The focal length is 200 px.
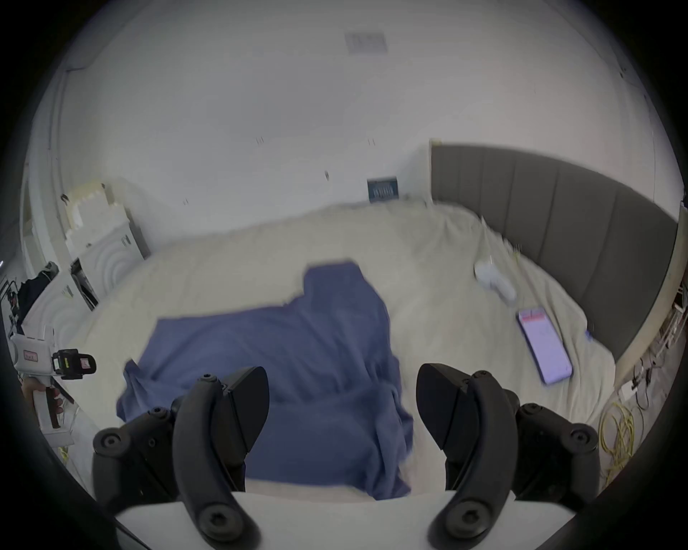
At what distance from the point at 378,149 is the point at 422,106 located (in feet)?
1.239

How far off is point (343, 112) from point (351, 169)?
1.106ft

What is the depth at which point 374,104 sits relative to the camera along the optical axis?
834 millimetres

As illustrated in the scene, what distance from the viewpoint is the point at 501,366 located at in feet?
0.803

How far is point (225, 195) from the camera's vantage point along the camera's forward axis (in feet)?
3.484

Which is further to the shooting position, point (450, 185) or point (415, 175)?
point (415, 175)

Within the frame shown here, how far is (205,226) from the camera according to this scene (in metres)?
1.157

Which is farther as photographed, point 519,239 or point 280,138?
point 280,138

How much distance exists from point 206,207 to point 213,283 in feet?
2.790

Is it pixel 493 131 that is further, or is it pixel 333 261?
pixel 493 131

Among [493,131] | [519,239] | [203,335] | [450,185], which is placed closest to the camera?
[203,335]

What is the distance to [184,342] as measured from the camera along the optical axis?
14.51 inches

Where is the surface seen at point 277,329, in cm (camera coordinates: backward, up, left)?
(-38.5, -10.7, 13.3)

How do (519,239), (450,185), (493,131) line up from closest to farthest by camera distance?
(519,239), (450,185), (493,131)

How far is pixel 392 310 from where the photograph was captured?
1.286ft

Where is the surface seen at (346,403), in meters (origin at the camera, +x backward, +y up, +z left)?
(-0.249, -0.178, -0.003)

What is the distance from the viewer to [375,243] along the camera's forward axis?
23.94 inches

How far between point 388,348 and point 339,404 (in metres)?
0.119

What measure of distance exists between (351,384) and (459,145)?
0.904m

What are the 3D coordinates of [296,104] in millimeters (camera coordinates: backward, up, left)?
(-813, 917, 257)

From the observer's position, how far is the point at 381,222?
29.19 inches

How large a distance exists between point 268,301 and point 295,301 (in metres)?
0.079

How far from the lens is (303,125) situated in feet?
2.913
